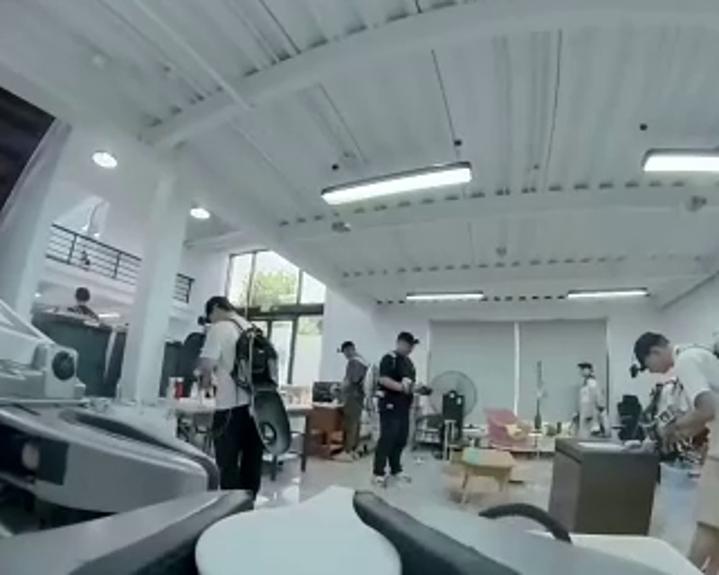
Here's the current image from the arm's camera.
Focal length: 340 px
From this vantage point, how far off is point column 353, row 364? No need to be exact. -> I'd say 4.4 m.
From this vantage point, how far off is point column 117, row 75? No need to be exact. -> I'd say 1.8 m.
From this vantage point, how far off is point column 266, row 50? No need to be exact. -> I'd say 1.8 m.
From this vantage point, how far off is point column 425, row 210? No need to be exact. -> I'd say 3.5 m.
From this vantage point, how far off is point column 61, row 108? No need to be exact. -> I'd say 1.7 m.
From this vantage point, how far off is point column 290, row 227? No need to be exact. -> I'd say 4.0 m.
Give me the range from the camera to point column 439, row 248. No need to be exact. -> Depth: 4.4 m.
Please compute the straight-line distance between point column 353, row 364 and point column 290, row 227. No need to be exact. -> Roughly 1.9 m.
